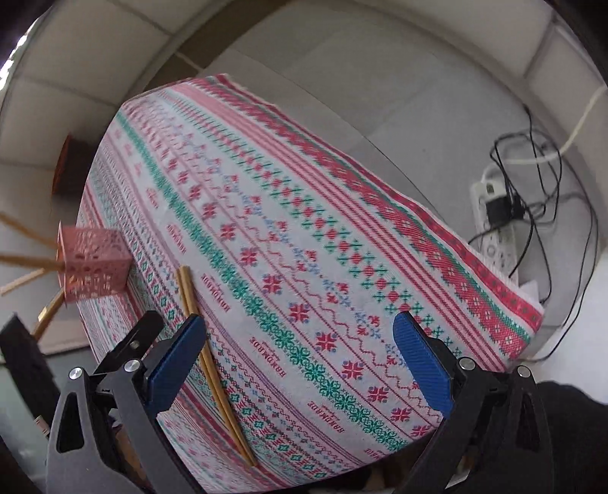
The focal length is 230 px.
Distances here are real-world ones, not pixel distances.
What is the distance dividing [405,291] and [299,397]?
0.391ft

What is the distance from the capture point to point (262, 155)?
0.573ft

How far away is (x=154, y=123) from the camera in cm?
24.8

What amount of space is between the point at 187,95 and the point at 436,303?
33.4 cm

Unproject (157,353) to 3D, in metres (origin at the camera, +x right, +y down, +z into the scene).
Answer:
(-0.055, 0.039, 0.071)

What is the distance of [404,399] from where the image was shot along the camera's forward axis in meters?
0.133

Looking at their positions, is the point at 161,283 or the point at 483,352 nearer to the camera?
the point at 483,352

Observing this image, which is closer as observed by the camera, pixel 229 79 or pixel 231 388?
pixel 231 388

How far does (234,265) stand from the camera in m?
0.186

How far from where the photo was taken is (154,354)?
0.233 ft

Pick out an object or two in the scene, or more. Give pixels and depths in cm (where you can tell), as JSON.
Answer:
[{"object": "chopsticks", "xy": [207, 350]}, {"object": "holder", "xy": [93, 264]}, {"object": "tablecloth", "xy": [342, 247], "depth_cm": 15.1}]

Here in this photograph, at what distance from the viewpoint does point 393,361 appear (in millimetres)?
138

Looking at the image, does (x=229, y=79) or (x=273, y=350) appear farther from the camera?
(x=229, y=79)

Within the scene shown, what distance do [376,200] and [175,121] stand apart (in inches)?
9.76

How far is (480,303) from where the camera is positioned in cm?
12.1

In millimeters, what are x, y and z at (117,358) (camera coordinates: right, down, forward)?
(-110, 65, 97)

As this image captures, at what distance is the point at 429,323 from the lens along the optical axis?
0.128 metres

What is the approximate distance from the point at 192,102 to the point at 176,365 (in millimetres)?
272
